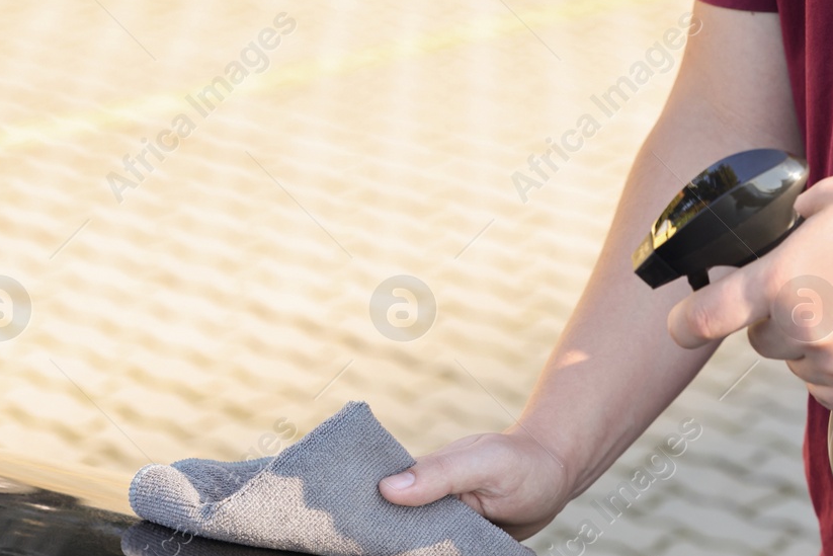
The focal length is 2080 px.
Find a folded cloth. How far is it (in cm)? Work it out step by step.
Position in the image: (333, 506)
Opposite edges: (139, 471), (537, 555)
Size in pixels = √((537 - 139)² + (555 - 471)²) = 407 px
Physical size ≈ 19.0 cm
Distance = focal length · physical size / size in pixels = 2080 · 19.0 / 407 = 97.1 cm
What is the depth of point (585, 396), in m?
1.070
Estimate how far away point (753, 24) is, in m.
1.050
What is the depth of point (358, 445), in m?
0.974
